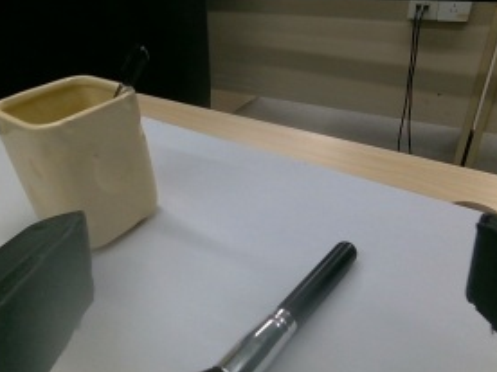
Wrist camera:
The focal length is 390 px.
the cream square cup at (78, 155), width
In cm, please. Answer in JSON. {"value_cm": 10}
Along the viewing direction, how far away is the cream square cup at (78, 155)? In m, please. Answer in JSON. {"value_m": 0.25}
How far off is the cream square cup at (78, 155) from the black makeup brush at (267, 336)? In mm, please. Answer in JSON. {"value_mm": 164}
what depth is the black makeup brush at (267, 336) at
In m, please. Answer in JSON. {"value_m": 0.21}
